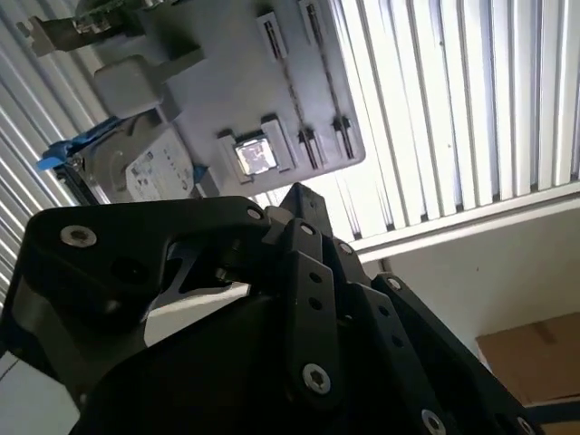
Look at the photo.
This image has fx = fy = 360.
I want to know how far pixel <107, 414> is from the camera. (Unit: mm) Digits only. 51
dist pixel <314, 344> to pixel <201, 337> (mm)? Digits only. 22
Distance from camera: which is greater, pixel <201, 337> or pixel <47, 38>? pixel <47, 38>
